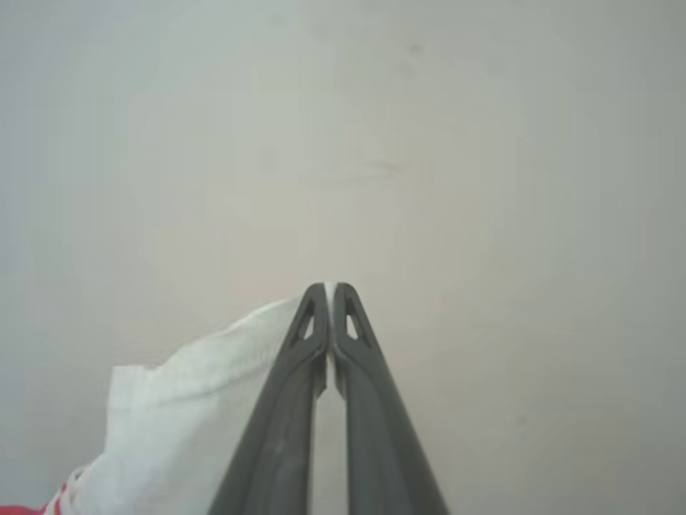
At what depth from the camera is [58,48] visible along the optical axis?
15.80 inches

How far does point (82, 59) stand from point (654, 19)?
1.990ft

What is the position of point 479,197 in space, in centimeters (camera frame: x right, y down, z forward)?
(13.9, -6.1, 35.8)

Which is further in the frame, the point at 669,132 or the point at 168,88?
the point at 168,88

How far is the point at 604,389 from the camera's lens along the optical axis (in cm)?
36.0

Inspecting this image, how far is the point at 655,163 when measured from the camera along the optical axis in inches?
12.79

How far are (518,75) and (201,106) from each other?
1.105ft

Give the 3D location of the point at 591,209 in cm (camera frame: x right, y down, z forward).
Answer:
(24.4, -4.7, 34.1)

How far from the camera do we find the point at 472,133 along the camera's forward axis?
0.351 m

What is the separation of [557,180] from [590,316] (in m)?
0.143

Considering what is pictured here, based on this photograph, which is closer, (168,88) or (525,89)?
(525,89)

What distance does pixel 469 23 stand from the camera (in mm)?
337

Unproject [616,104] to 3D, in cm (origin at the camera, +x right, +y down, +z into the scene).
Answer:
(26.0, -14.5, 32.5)

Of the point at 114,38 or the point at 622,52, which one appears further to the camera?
the point at 114,38

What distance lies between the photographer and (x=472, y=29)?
337mm

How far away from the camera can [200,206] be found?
0.413 m

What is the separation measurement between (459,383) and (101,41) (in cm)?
56.7

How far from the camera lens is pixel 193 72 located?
1.276 ft

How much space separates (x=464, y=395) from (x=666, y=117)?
0.338 metres

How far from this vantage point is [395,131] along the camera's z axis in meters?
0.367
